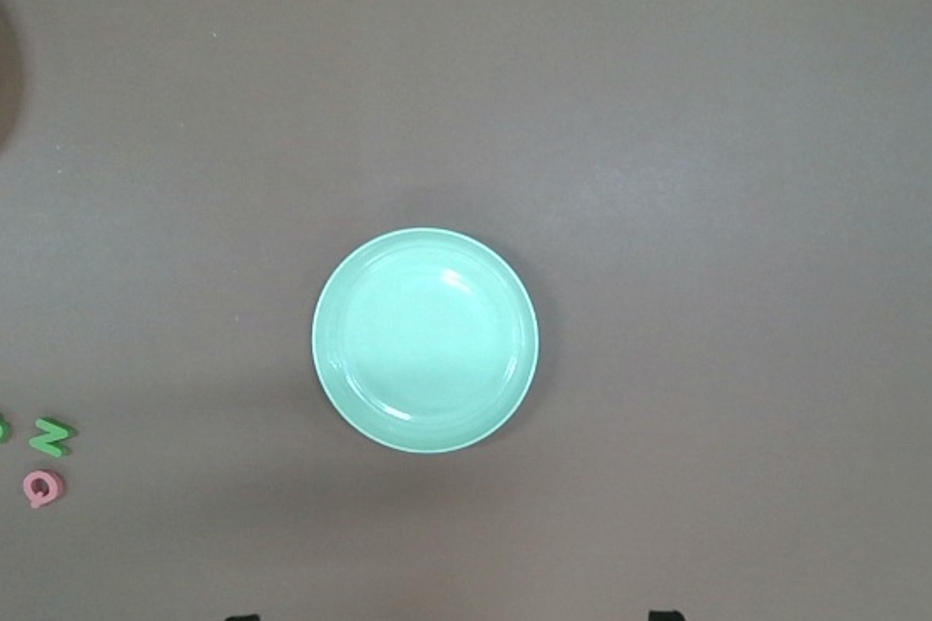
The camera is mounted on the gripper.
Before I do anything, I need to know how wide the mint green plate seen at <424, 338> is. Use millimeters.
approx. 199 millimeters

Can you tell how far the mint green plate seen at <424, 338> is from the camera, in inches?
approx. 23.4 inches

